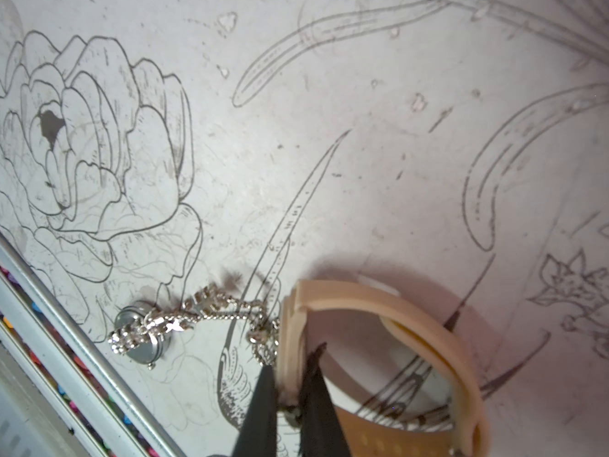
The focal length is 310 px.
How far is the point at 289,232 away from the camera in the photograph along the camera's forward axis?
0.354 ft

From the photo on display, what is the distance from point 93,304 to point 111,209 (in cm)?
5.1

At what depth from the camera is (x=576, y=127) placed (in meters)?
0.078

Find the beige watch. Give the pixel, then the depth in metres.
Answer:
[336, 299], 0.090 metres

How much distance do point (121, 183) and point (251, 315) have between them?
75 millimetres

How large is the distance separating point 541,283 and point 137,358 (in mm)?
154

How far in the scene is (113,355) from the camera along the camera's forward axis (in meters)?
0.154

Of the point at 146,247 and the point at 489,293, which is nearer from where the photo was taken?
the point at 489,293

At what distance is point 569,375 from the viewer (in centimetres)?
9.4

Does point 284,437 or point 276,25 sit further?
point 284,437

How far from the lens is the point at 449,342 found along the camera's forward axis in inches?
3.68

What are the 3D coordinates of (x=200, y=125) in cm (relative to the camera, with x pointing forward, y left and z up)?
(10.7, 3.8, 3.5)

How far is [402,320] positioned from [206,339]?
0.274ft

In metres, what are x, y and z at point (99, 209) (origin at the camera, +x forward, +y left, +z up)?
(0.132, 0.091, 0.008)

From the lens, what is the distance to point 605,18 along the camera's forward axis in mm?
71

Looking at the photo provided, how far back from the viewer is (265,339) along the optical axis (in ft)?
0.401

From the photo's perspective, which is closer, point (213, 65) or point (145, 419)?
point (213, 65)

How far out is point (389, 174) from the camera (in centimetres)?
9.4
